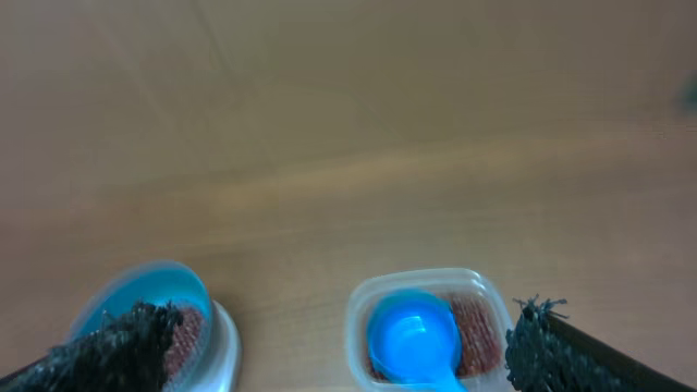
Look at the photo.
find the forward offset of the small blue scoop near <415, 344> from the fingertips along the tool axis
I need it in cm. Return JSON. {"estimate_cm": 20.5}
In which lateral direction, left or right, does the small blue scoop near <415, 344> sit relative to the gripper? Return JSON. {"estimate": "right"}
